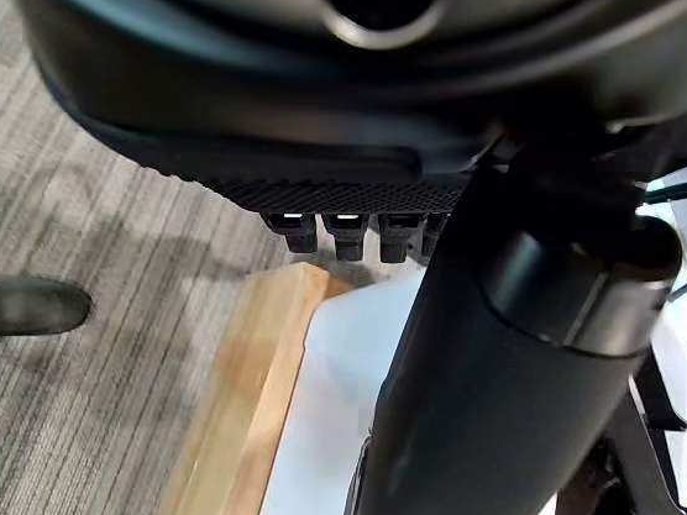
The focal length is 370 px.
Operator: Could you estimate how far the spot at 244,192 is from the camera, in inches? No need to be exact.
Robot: approx. 4 inches
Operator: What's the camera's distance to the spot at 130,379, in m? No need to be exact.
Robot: approx. 0.49 metres
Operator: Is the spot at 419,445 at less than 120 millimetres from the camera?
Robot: yes
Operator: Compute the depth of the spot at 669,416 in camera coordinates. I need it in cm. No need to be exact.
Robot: approx. 36 centimetres
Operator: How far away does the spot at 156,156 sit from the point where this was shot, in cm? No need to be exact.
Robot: approx. 6 centimetres
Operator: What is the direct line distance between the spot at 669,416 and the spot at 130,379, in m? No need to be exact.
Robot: approx. 0.62 metres
